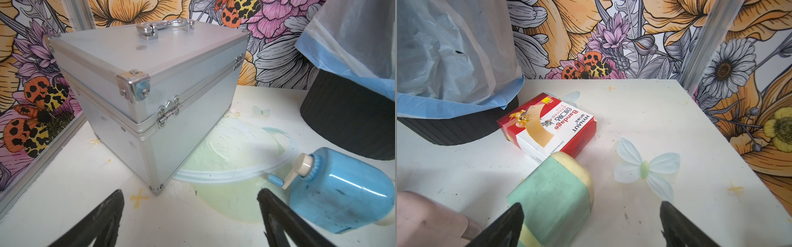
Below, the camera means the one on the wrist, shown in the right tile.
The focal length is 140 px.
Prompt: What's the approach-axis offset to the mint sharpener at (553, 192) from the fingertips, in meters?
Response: 0.018 meters

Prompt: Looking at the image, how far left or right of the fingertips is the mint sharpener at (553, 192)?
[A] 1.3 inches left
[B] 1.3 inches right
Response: [A] 1.3 inches left

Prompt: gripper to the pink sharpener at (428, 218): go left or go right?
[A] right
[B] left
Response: [B] left

